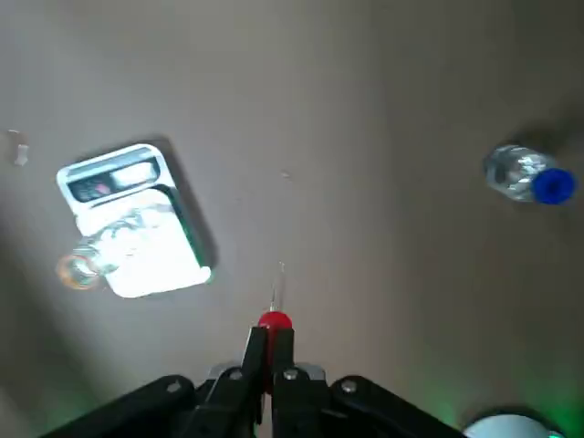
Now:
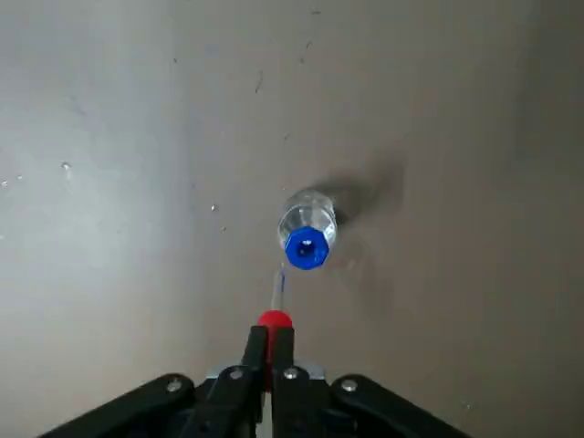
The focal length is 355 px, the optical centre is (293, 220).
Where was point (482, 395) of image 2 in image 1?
out of view
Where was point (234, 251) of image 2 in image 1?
[439, 213]
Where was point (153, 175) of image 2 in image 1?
[365, 164]
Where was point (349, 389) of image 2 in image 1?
on the gripper
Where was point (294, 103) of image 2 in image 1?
[484, 72]
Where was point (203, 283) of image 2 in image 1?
[414, 247]
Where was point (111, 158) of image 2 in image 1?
[328, 158]
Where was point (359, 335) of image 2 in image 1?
[558, 262]
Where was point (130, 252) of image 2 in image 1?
[349, 234]
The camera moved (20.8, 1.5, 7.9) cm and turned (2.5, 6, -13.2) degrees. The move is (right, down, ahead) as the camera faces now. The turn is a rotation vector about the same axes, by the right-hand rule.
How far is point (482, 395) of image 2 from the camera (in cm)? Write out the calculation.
In image 1: out of view, so can't triangulate
Depth by eye: about 46.0 cm
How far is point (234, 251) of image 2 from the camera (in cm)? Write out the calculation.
In image 1: (439, 213)
Lens distortion: small
With the camera's turn undone = (439, 213) rotated by (-2.5, -6, 13.2) degrees = (394, 257)
Parallax in x = 394 - 234 = 160 px
Pixels from centre = 394 - 293 = 101 px
Depth = (focal length * move right - pixels from centre * move ahead) / parallax = (355 * 20.8 - 101 * 7.9) / 160 = (7384 - 797.9) / 160 = 6586.1 / 160 = 41.2 cm
